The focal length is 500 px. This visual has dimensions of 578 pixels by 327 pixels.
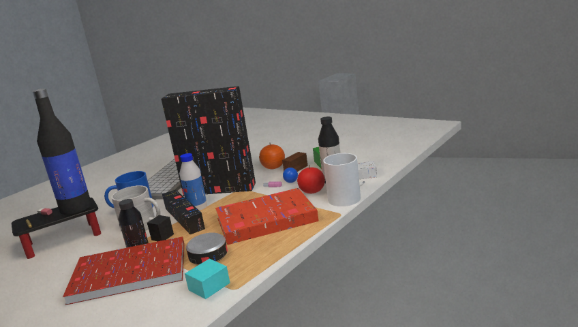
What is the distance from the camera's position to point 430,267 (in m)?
2.48

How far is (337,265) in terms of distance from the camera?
8.552 ft

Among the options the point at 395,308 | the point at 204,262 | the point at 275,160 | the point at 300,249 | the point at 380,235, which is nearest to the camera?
the point at 204,262

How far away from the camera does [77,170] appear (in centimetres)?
121.6

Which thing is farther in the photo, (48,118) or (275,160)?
(275,160)

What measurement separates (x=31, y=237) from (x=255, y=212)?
0.60 meters

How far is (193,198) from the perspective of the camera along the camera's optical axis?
4.272ft

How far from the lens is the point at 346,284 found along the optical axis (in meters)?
2.44

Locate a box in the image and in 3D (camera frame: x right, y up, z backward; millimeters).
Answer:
(207, 278), at (-151, -214, -932)

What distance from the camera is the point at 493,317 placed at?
208.5 centimetres

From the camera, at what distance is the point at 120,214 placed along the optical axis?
3.688 ft

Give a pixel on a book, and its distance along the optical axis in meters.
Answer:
[265, 215], 1.167 meters

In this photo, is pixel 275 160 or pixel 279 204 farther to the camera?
pixel 275 160

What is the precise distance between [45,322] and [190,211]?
15.36 inches

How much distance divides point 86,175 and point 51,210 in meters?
0.48

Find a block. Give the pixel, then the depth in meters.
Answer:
(160, 228), 1.166 meters

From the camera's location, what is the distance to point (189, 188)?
4.240ft

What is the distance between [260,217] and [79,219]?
1.783 ft

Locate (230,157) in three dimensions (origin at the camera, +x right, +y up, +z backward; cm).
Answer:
(-15.8, 1.8, -136.1)

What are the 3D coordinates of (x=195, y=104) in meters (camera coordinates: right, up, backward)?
(-0.244, 0.154, -1.319)
